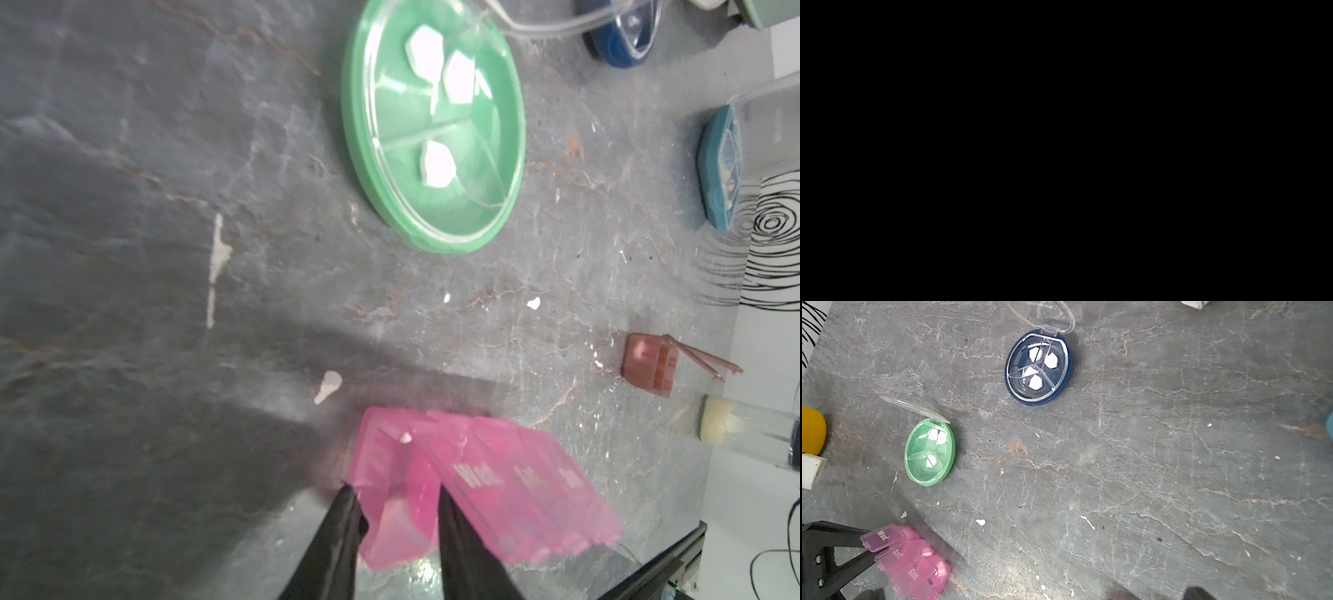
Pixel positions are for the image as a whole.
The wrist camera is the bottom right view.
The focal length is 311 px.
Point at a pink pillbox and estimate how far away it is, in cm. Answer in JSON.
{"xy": [911, 567], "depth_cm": 33.3}
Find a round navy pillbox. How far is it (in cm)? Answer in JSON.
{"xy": [1038, 367], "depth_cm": 31.1}
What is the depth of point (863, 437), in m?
0.45
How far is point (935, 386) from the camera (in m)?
0.39
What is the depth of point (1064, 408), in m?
0.30
